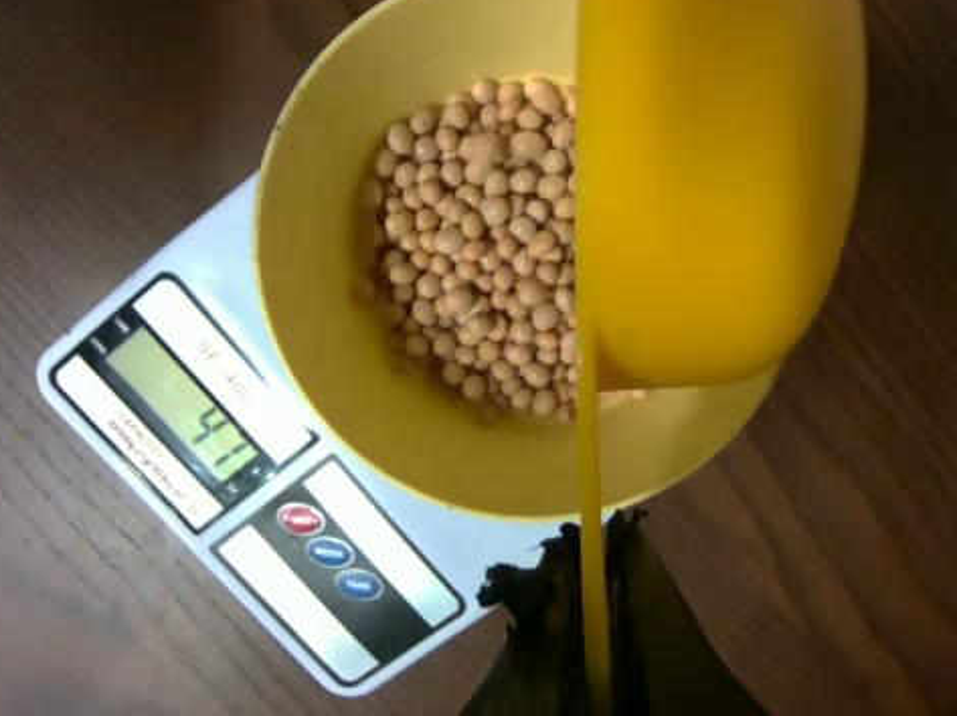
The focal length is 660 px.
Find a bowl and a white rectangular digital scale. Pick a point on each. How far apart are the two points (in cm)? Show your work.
Bowl: at (448, 37), depth ≈ 14.6 cm
White rectangular digital scale: at (353, 563), depth ≈ 21.3 cm
Difference across the image ≈ 14.6 cm
Depth difference = 21.3 − 14.6 = 6.7 cm
Total distance = √(difference across the image² + depth difference²) = √(14.6² + 6.7²) = 16.1 cm
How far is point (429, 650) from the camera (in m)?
0.221
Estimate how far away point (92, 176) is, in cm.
20.6
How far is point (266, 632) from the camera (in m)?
0.234
